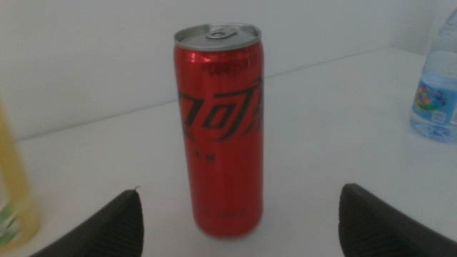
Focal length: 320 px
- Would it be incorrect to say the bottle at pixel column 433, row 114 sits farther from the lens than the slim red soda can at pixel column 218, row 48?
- No.
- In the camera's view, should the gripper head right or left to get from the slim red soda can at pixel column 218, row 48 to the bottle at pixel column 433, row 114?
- Right.
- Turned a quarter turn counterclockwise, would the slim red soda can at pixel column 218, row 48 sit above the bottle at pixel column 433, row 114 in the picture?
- No.
